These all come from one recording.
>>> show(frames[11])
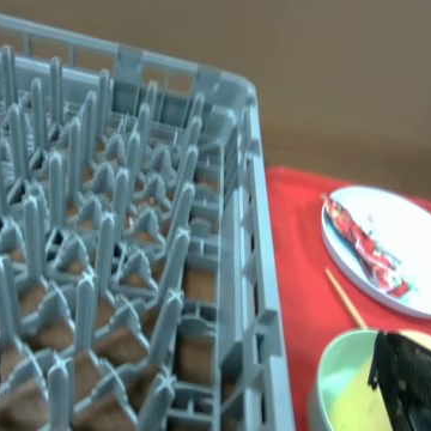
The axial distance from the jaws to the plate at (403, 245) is 32.4 centimetres.
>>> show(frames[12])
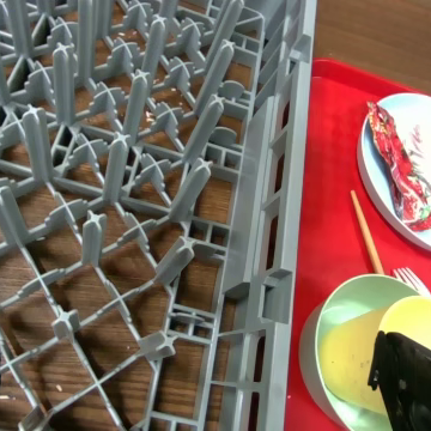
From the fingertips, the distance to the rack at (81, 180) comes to 23.4 centimetres.
